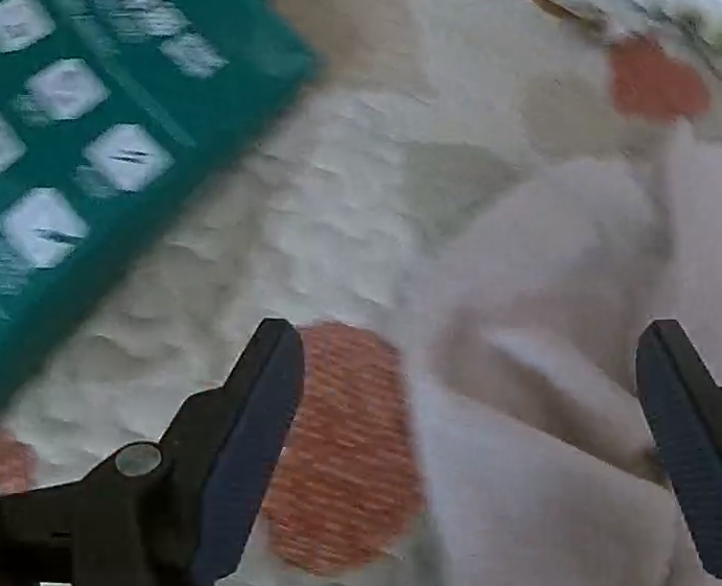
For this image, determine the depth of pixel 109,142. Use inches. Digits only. 7.9
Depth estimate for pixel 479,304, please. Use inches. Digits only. 10.0
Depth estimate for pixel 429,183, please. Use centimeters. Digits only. 28.7
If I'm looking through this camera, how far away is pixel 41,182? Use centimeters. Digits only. 18.6
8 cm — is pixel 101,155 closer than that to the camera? no
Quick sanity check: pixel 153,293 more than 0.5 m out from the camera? no
